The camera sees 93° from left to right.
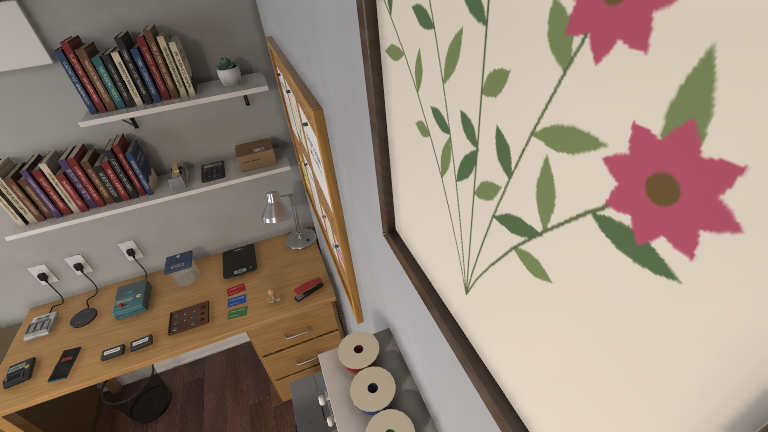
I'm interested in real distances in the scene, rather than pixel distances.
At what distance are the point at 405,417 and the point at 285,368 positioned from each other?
5.149 feet

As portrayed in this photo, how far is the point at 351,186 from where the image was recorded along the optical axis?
605mm

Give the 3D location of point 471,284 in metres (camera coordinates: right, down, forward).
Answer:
(0.056, 0.044, 0.233)

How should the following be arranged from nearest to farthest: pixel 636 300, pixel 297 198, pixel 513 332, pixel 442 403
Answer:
pixel 636 300
pixel 513 332
pixel 442 403
pixel 297 198

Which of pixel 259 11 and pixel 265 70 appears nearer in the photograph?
pixel 259 11

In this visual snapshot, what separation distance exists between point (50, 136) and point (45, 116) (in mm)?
82

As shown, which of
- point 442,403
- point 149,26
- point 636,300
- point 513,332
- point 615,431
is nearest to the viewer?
point 636,300

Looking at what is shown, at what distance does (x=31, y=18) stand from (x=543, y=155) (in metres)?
1.806

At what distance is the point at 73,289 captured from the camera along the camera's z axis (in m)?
1.835

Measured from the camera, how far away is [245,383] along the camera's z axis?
86.84 inches

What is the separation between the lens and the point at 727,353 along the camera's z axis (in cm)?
9.4

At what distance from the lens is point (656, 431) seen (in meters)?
0.124

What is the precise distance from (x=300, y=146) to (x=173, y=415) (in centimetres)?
185.3

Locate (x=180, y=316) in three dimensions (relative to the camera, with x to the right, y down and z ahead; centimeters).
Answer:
(-93.1, 46.0, 167.5)

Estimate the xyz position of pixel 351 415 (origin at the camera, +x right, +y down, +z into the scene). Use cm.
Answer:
(-4.7, 29.1, 53.5)

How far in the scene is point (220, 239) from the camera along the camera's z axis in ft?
6.483

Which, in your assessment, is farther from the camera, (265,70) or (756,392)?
(265,70)

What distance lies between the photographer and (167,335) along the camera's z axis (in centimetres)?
160.3

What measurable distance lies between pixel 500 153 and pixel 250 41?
1640mm

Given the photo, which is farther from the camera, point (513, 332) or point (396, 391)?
point (396, 391)

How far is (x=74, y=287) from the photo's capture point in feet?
6.008

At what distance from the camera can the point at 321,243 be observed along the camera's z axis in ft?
6.466

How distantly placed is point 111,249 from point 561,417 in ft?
7.059
